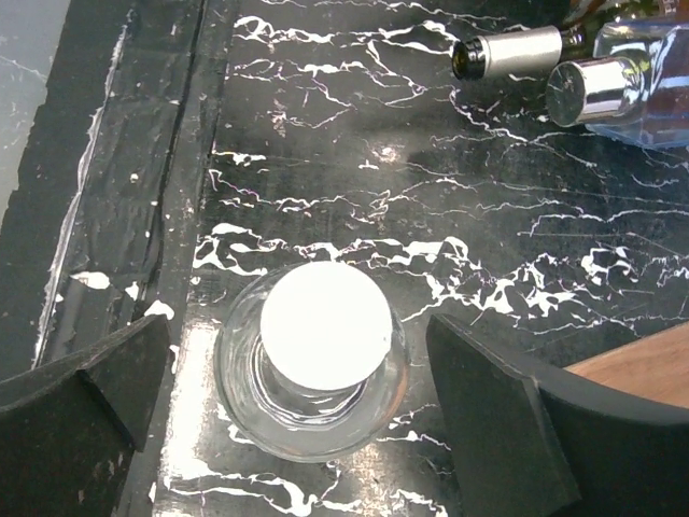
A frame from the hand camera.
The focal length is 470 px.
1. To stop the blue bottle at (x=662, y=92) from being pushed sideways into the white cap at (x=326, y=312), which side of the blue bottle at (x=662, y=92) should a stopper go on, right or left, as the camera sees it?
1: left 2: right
1
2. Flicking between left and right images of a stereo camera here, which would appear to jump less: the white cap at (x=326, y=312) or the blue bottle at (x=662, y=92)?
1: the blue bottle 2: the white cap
1
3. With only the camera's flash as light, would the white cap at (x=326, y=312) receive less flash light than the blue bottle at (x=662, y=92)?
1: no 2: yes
1
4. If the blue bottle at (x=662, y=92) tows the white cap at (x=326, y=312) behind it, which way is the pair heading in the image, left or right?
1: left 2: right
2
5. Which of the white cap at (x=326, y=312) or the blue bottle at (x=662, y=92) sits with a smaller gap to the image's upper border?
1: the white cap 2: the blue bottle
2
